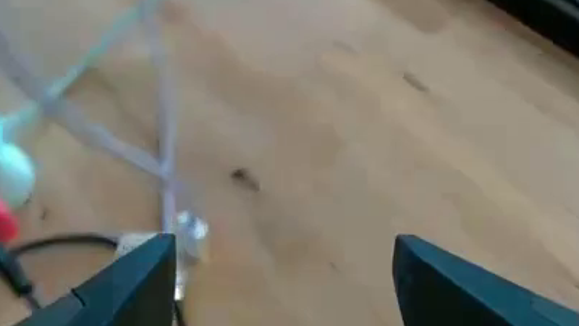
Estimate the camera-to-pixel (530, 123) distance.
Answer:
27.4 cm
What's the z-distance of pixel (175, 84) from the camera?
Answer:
27.7 cm
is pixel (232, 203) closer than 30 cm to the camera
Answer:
yes
